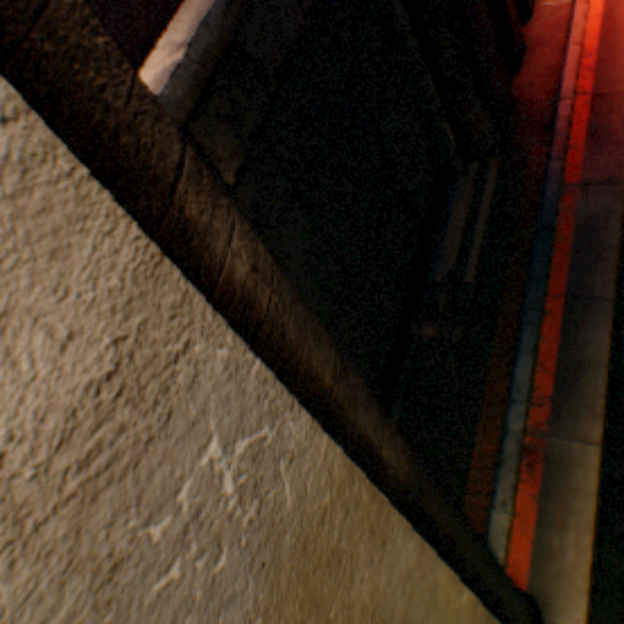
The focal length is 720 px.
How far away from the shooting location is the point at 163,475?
6.83 ft

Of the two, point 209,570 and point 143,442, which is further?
point 209,570

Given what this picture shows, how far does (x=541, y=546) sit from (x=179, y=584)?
764 cm

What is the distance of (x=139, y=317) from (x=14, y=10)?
92 cm

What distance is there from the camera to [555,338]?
10.1 m

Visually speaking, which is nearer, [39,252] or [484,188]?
[39,252]

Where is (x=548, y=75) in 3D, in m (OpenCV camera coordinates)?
(4.25, -4.28, 12.54)

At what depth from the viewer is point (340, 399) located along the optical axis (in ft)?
12.8

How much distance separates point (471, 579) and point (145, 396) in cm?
490

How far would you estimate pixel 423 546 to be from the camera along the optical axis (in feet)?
13.1

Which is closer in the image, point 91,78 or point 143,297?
point 143,297

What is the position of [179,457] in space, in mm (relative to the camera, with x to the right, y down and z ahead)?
(-374, 387, 2133)

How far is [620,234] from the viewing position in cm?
1081

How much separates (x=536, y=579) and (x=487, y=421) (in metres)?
1.88

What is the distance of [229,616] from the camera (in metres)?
2.44

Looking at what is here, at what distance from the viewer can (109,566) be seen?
6.35 ft

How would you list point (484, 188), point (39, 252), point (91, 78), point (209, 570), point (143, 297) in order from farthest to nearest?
point (484, 188) > point (209, 570) > point (91, 78) > point (143, 297) > point (39, 252)

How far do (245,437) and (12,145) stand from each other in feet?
4.12

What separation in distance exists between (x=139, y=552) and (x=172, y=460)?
238mm

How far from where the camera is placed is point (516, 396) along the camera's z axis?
9.93m

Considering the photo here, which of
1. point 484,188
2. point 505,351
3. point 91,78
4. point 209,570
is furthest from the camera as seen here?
point 484,188

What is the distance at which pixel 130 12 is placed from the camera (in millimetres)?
5589

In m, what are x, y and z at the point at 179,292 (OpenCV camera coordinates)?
(-0.37, -0.07, 2.05)
